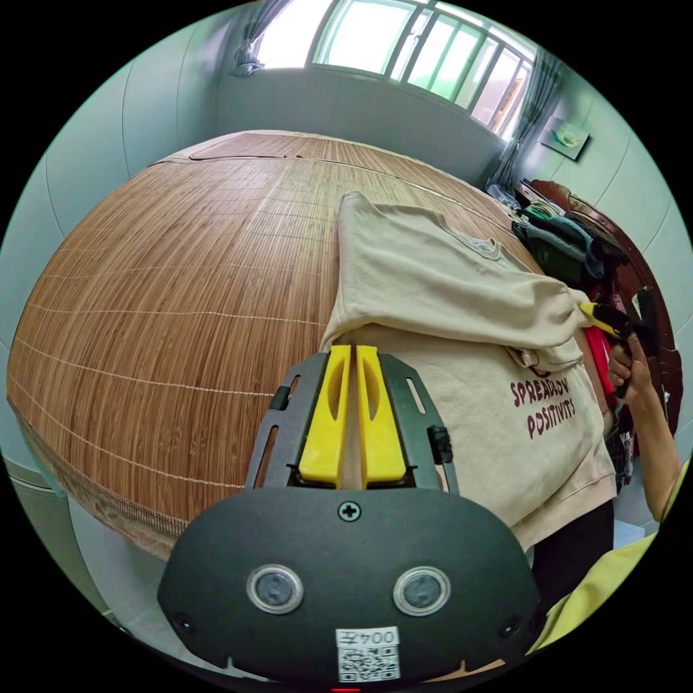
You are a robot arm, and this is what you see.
(1) Quick sanity check: the spot at (206, 456) more than 9 inches out from the camera? True or false?
Solution: false
(2) So how far is the spot at (413, 349) from the spot at (245, 374)? No need to be exact.
Solution: 6 inches
(3) Please report the distance between the lens and the spot at (355, 175). No need to be exact.
Solution: 17 inches
